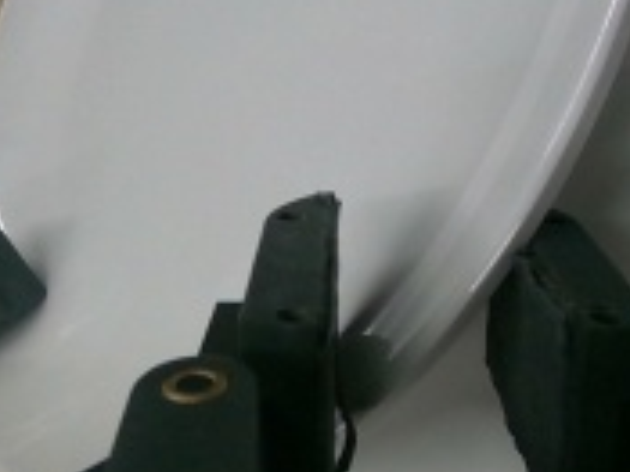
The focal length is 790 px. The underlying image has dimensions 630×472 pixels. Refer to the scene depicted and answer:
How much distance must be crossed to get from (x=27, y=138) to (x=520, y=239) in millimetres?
184

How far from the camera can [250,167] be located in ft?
0.583

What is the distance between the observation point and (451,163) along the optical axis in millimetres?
125

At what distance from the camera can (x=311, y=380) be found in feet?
0.236

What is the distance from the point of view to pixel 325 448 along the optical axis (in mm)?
74

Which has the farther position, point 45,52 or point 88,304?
point 45,52

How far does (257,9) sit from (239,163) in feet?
0.127

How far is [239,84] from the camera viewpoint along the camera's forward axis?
0.187 meters

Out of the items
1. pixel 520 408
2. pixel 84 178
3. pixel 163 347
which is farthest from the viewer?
pixel 84 178

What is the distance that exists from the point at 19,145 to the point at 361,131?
0.124 meters

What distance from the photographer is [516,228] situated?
8.3cm

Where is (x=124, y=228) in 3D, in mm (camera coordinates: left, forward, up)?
(47, 197, 2)

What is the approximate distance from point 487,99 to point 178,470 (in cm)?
8.1

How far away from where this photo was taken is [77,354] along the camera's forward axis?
18.5 cm

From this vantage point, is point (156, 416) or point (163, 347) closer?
point (156, 416)

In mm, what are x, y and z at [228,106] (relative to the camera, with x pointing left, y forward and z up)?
(21, 188, 31)

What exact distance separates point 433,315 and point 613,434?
0.073 ft

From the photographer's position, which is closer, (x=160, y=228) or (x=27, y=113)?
(x=160, y=228)

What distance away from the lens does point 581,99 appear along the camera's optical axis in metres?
0.079

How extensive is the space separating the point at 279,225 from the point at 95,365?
104mm

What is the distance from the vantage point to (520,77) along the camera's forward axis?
4.49 inches

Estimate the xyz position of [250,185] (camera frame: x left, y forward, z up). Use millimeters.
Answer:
(14, 176, 11)

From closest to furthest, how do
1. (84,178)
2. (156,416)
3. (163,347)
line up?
(156,416) → (163,347) → (84,178)
